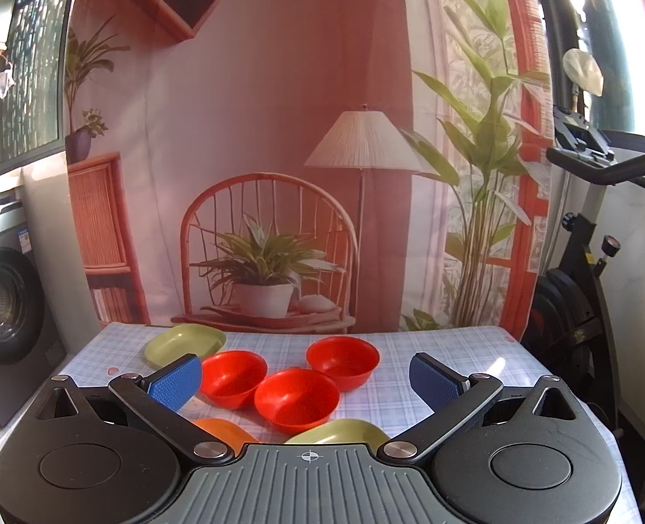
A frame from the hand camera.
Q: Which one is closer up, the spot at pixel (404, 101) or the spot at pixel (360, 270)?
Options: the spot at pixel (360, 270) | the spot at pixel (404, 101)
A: the spot at pixel (404, 101)
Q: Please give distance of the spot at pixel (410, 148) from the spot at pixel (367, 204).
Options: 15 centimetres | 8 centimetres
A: 15 centimetres
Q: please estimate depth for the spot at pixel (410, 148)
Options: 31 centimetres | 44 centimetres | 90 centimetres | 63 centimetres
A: 63 centimetres
